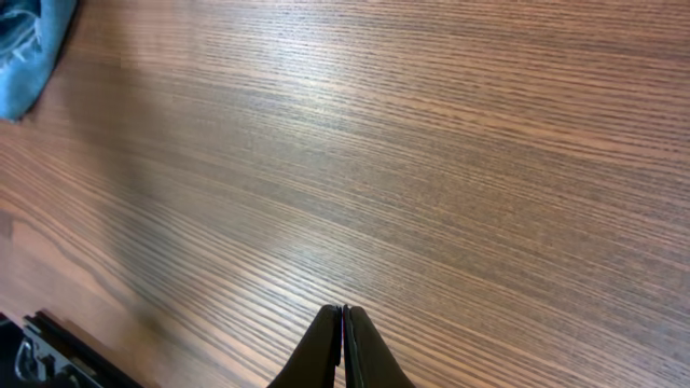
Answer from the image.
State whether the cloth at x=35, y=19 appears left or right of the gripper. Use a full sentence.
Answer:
Aligning the TCP with the cloth requires a shift to the left.
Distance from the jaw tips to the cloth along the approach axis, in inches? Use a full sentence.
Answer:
In the pointing direction, the distance still to close between the jaws and the cloth is 12.3 inches.
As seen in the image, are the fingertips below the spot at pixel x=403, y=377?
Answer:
No.
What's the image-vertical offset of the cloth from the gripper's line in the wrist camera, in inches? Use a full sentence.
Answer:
The up/down offset of the cloth from the tool axis, in the gripper frame, is 3.3 inches up.
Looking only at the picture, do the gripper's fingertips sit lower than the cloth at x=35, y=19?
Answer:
Yes.
